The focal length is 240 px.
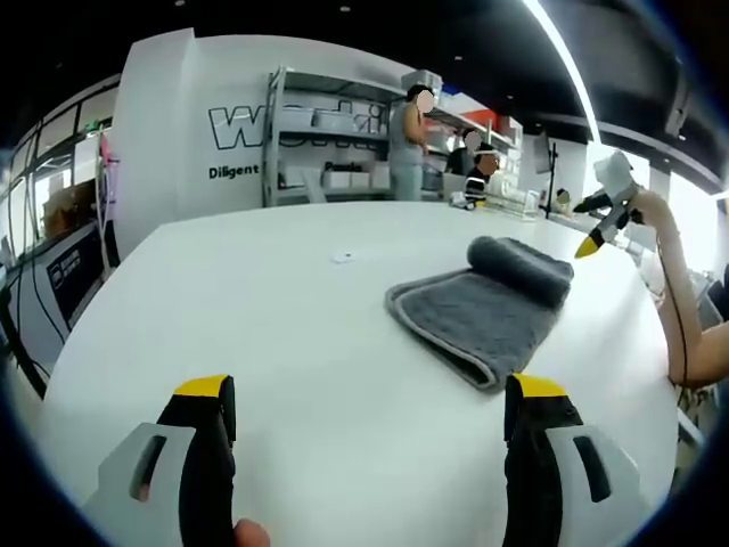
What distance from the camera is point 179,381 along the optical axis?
138mm

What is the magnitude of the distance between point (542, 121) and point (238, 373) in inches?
241.17

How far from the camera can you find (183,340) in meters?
0.181

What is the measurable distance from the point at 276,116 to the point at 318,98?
97.7 centimetres

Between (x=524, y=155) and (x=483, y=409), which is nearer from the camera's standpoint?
(x=483, y=409)

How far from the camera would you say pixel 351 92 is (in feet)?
7.062

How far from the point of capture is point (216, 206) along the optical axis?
6.689 feet

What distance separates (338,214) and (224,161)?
1986 millimetres

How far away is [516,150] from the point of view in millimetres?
3960

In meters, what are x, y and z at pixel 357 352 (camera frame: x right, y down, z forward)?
(-0.010, 0.068, 0.203)

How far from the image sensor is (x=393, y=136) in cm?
188.5

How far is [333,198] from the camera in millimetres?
2562

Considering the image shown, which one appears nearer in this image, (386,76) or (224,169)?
(224,169)

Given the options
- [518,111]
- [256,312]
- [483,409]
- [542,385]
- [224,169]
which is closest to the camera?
[542,385]

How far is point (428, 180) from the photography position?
299.0cm

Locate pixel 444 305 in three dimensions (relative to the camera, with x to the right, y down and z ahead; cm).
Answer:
(8.6, 3.6, 26.3)

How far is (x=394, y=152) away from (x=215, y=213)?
6.033ft
